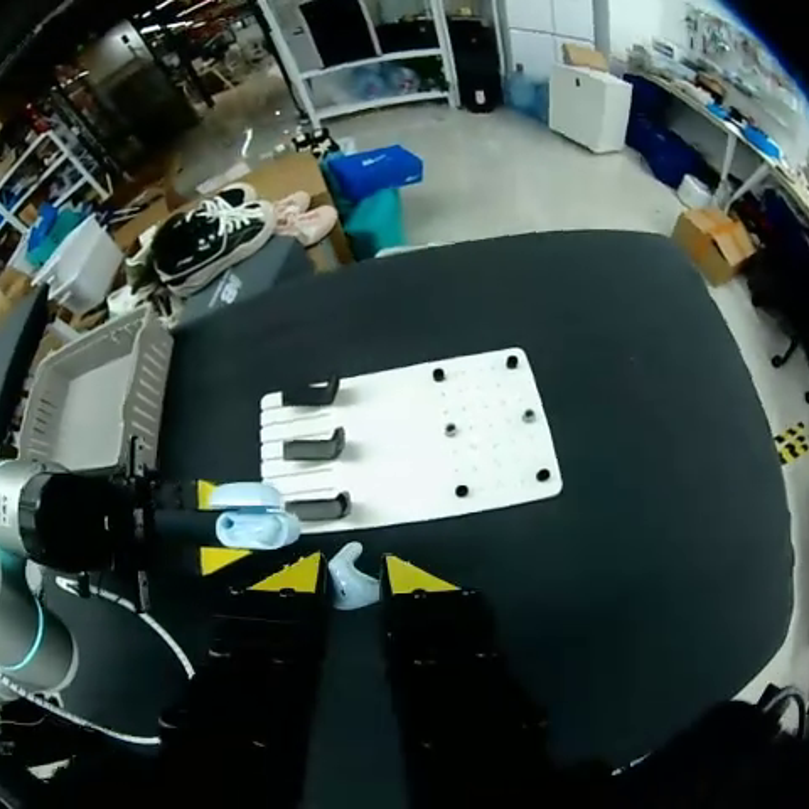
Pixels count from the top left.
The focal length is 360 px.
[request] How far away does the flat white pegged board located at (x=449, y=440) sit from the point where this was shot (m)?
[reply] 0.33
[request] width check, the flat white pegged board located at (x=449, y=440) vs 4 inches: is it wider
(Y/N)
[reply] Y
